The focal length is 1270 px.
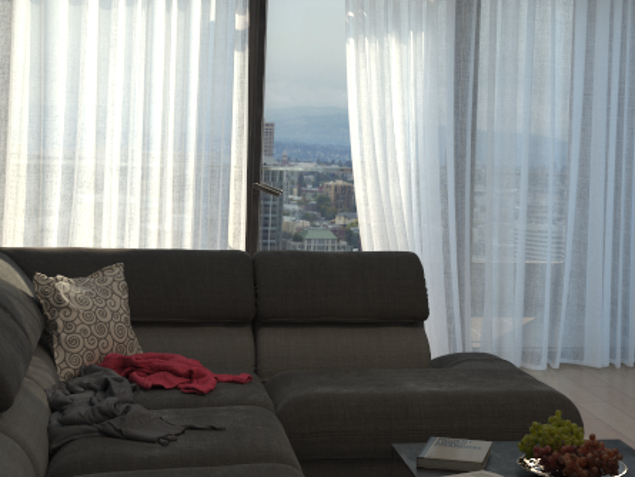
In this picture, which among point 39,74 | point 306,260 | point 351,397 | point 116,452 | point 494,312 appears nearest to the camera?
point 116,452

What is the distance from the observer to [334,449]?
3987 millimetres

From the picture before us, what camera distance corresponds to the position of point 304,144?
265 inches

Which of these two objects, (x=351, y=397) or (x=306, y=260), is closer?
(x=351, y=397)

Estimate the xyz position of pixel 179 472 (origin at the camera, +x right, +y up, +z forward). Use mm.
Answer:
(-331, -561, 3163)

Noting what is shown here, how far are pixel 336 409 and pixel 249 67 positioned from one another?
112 inches

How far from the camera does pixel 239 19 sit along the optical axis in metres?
6.17

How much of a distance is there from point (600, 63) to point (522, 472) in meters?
3.47

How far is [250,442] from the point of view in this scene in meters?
3.43

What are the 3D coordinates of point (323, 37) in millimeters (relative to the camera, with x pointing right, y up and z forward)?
(29, 1064, 6678)

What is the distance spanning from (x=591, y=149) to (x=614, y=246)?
0.55m

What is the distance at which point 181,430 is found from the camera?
3.52 meters

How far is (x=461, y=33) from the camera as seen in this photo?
6.34m

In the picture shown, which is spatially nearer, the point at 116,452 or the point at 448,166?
the point at 116,452

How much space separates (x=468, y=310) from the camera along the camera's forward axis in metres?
6.45

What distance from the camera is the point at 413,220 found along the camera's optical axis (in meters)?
6.30

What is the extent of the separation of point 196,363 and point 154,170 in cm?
227

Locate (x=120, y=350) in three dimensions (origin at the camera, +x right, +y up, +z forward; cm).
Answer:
(-66, -37, 440)

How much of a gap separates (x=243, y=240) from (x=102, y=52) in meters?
1.14

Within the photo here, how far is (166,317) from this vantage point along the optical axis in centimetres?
460

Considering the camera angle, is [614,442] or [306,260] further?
[306,260]

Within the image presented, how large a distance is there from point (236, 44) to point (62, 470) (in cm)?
328

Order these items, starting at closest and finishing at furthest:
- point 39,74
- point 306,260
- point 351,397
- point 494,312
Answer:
point 351,397, point 306,260, point 39,74, point 494,312
